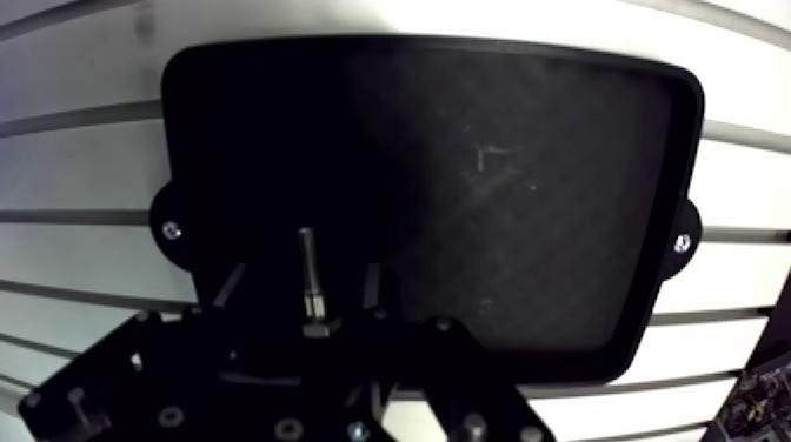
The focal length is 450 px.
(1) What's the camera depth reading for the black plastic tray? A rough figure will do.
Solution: Looks like 169mm.
